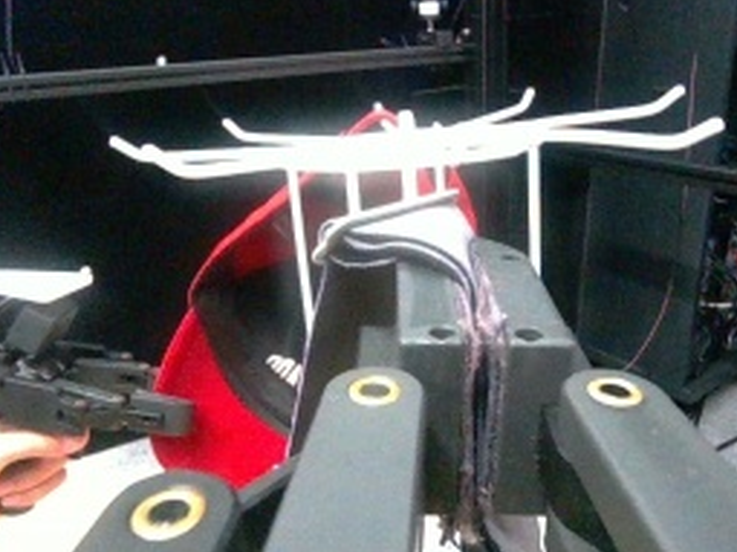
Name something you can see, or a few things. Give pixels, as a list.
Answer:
- grey fabric [420, 247]
- rack [420, 148]

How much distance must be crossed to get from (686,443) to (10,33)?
1.230 metres

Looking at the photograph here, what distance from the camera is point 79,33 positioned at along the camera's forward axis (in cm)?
110.3

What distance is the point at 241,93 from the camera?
1.290 meters

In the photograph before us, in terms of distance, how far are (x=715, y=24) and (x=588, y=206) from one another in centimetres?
54.1

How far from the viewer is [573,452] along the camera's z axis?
2.71 inches

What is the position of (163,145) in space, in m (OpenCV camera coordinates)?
(-0.400, -0.255, 1.240)

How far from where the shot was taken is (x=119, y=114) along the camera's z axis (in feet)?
3.875

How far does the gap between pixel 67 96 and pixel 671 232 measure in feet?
4.489

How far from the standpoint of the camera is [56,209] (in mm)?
1169

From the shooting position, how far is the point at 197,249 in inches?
52.66

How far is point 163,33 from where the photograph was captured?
3.874ft

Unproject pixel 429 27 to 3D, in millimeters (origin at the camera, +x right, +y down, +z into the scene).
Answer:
(143, -584, 1457)

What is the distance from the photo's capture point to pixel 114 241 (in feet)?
4.064

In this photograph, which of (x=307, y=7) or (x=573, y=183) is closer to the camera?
(x=307, y=7)

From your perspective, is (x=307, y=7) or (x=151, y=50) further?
(x=307, y=7)

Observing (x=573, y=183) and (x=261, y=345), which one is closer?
(x=261, y=345)

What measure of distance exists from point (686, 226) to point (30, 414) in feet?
4.939
